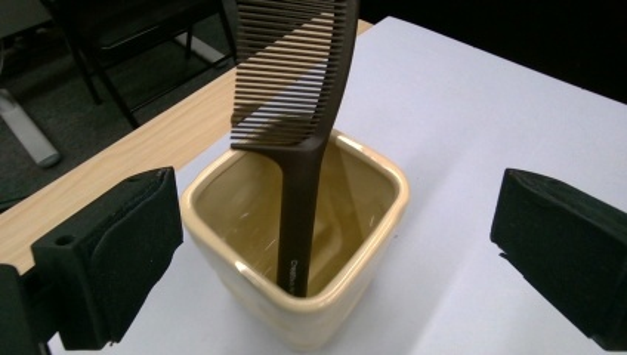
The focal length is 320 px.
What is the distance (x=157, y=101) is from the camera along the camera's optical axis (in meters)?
1.26

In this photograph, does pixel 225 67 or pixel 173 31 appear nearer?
pixel 173 31

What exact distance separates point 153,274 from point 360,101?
0.29 m

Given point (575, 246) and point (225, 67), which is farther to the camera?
point (225, 67)

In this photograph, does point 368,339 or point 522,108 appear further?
point 522,108

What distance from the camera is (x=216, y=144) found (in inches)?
11.90

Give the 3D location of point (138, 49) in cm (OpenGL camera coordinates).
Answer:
(-48.0, 35.1, -87.2)

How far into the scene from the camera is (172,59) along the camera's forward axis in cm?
142.4

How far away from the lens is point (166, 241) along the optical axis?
86 millimetres

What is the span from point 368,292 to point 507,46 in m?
1.03

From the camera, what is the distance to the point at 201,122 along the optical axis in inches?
13.80

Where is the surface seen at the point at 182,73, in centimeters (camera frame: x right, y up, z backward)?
(-56.2, 44.8, -137.1)

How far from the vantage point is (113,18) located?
860mm

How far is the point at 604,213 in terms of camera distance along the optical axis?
6.8cm

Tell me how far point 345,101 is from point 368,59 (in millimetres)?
80

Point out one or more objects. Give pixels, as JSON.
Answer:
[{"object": "cream cup", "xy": [370, 222]}]

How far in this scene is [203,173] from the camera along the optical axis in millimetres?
147

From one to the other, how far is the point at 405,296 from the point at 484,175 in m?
0.14
